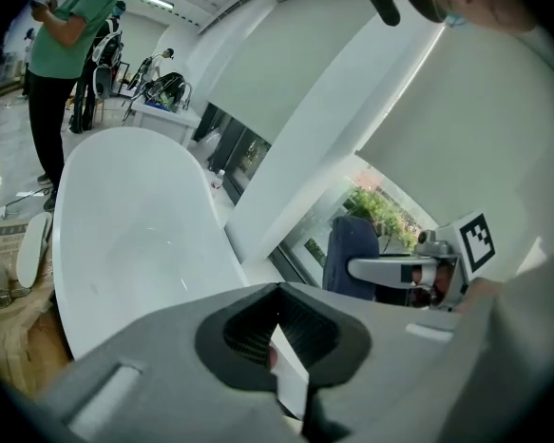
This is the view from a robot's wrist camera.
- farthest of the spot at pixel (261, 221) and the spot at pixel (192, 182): The spot at pixel (192, 182).
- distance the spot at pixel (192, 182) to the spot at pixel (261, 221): 0.54 m.
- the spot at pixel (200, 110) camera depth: 1.34 m.
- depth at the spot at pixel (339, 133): 0.35 m.
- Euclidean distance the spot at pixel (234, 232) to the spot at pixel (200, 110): 1.71 m.
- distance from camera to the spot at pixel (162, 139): 0.67 m.
